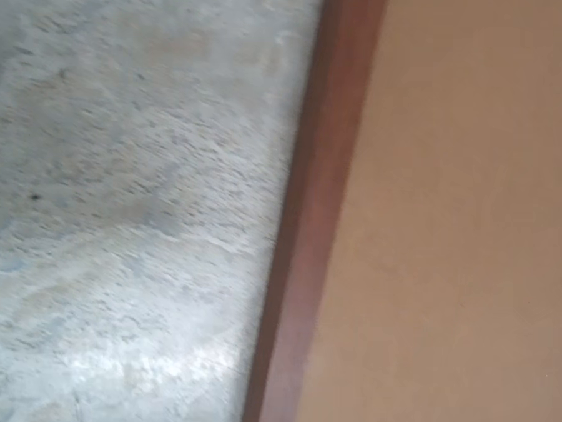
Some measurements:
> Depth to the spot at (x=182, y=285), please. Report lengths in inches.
5.6in.
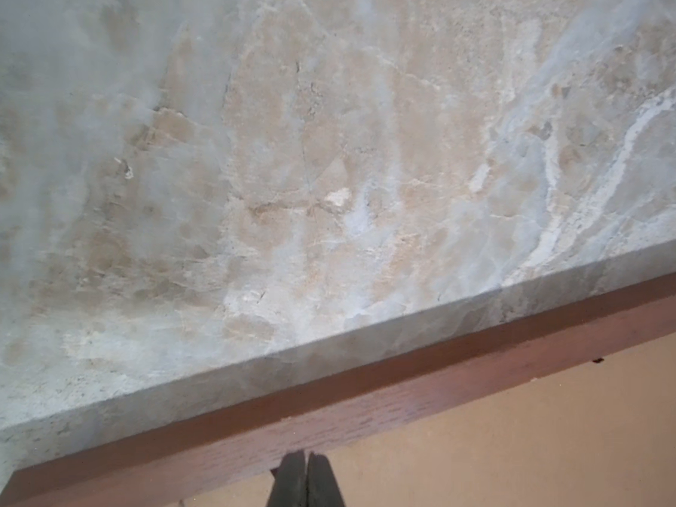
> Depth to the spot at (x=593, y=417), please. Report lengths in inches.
7.5in.
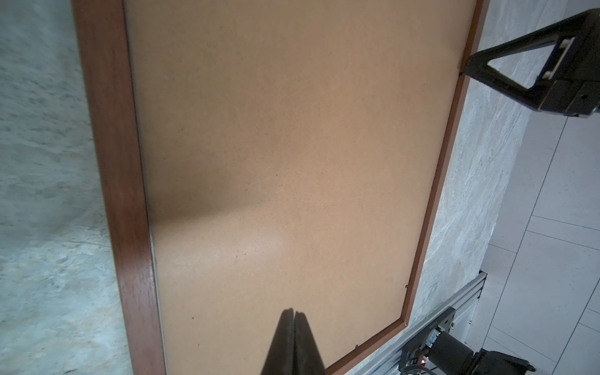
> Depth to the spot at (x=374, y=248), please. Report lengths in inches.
9.2in.
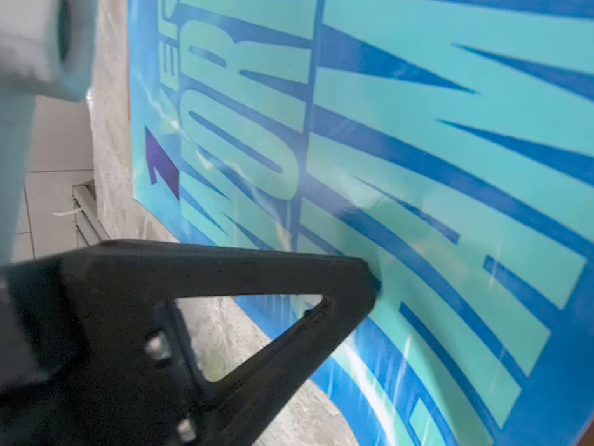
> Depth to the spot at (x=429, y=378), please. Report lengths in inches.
4.8in.
